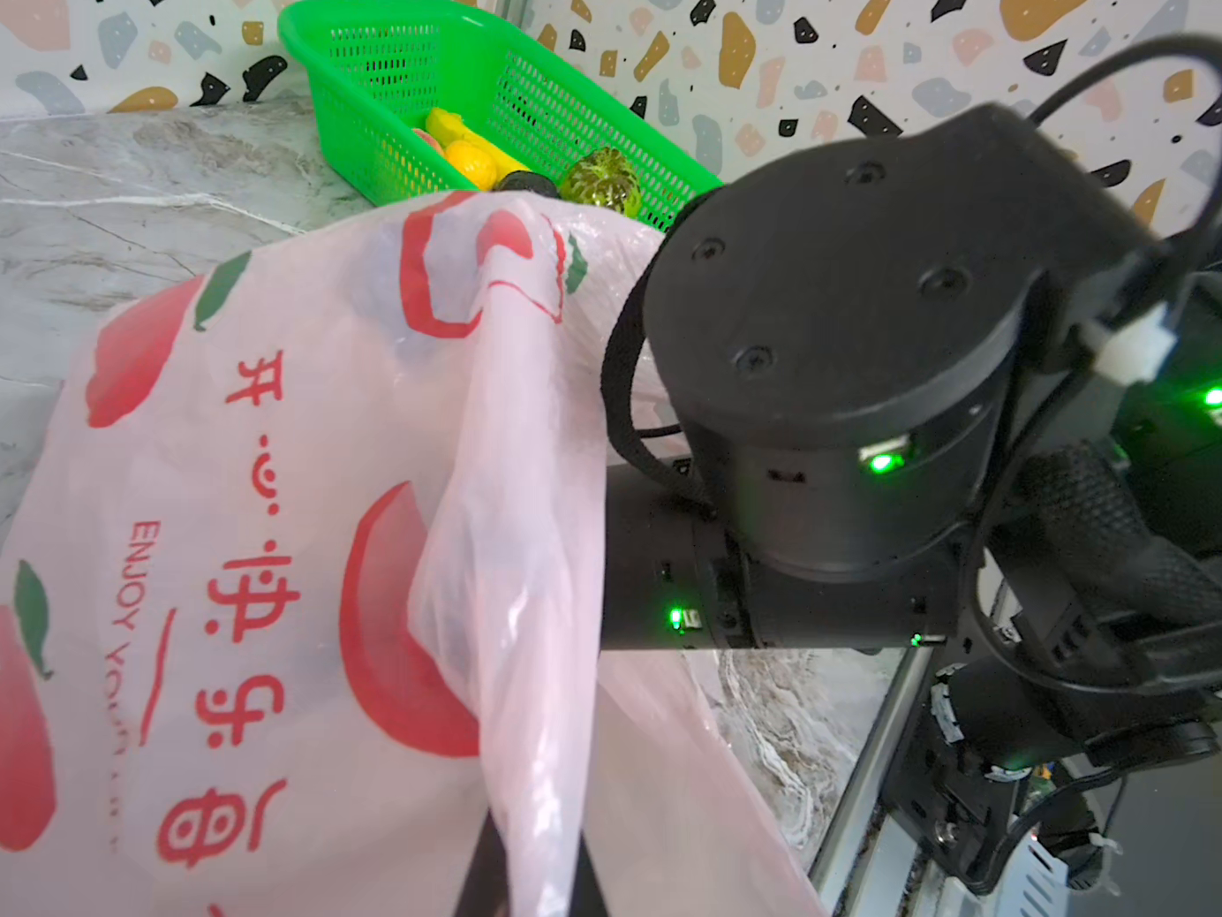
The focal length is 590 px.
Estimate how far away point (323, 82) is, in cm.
44.7
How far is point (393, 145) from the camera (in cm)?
43.9
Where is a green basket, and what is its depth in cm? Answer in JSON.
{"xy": [399, 58], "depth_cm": 56.4}
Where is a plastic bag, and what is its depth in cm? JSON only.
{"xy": [275, 665], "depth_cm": 13.9}
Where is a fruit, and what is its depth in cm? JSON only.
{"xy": [599, 179], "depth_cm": 53.1}
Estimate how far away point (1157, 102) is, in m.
0.442
